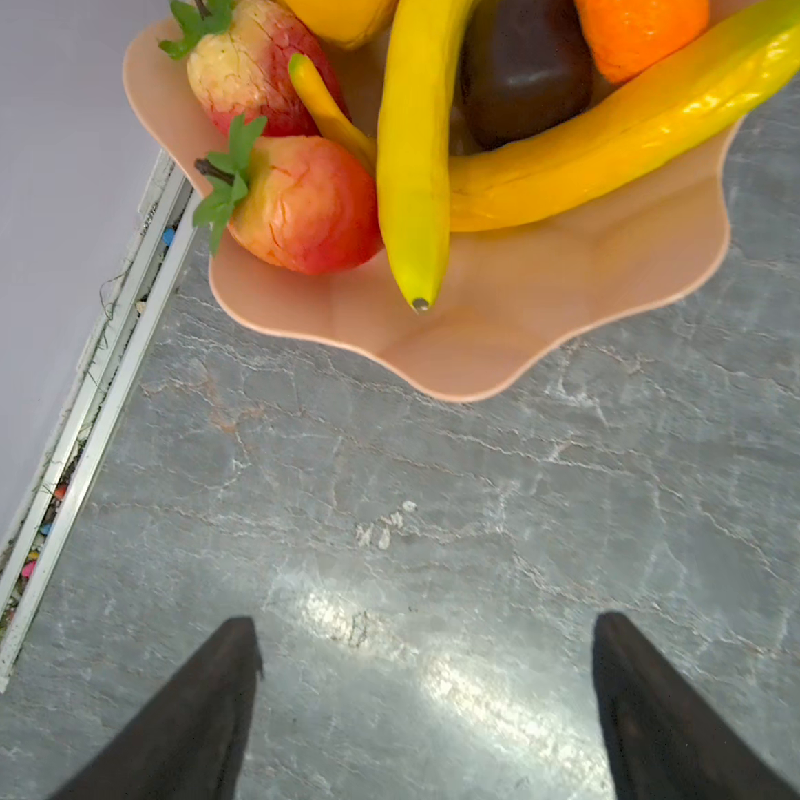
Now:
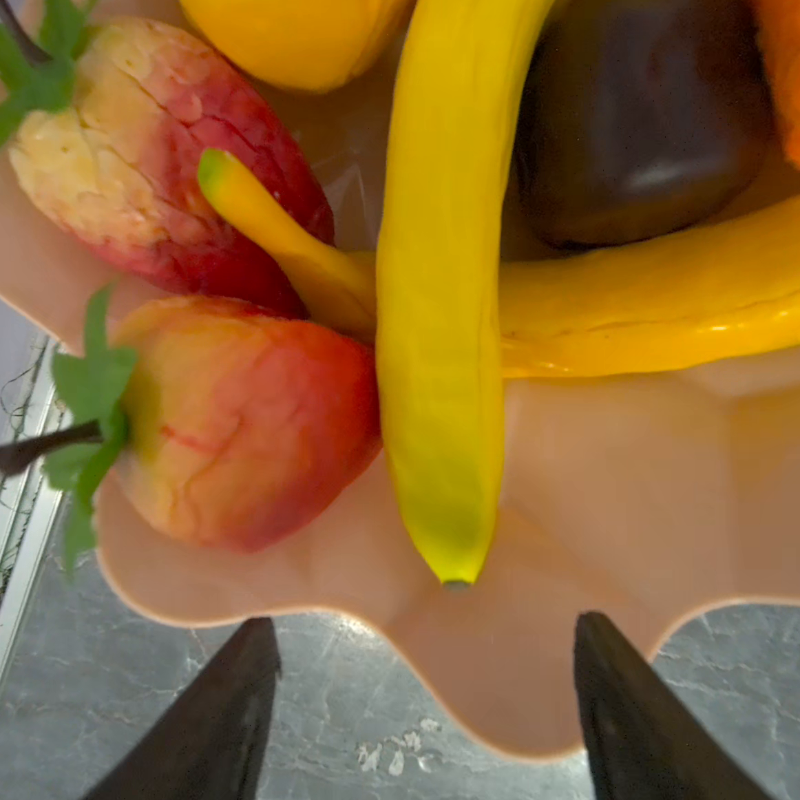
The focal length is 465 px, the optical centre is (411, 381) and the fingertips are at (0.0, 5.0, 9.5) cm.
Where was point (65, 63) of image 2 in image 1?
[222, 14]
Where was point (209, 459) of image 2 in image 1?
[294, 181]
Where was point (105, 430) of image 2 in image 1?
[237, 180]
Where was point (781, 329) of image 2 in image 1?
[603, 166]
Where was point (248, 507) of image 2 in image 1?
[310, 218]
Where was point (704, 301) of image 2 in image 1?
[563, 155]
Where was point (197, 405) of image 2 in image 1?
[287, 157]
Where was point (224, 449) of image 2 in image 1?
[301, 178]
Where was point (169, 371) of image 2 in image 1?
[272, 146]
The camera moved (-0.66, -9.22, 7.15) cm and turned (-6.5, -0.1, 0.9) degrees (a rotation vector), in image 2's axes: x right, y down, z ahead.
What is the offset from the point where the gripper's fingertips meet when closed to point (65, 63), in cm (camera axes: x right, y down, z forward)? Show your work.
Match in image 1: (222, 14)
Lens distortion: small, but non-square pixels can throw off triangulation
Estimated depth ≈ 8.9 cm
Right of the camera ≈ -6.7 cm
Down from the camera ≈ -5.7 cm
From the fingertips = (right, down, depth) − fingertips = (-6.7, -5.7, 8.9) − (0.0, 5.0, 9.5) = (-6.7, -10.7, -0.6) cm
Is that point where the fingertips would close? no
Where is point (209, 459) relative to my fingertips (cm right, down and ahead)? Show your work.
Match in image 1: (294, 181)
Lens distortion: small, but non-square pixels can throw off triangulation
Estimated depth ≈ 7.8 cm
Right of the camera = (x − centre x) × depth ÷ focal length = (209 − 411) × 7.8 ÷ 465 = -3.4 cm
Down from the camera = (y − centre y) × depth ÷ focal length = (459 − 381) × 7.8 ÷ 465 = 1.3 cm
From the fingertips = (right, down, depth) − fingertips = (-3.4, 1.3, 7.8) − (0.0, 5.0, 9.5) = (-3.4, -3.7, -1.7) cm
Is that point where the fingertips would close? no
